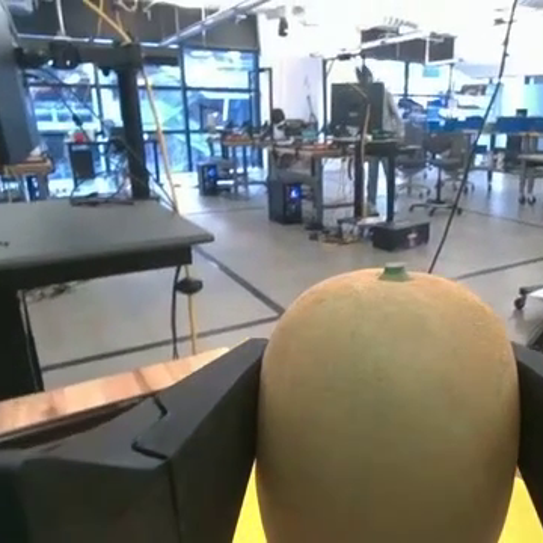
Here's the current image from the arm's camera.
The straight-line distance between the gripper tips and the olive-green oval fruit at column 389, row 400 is 29 millimetres.
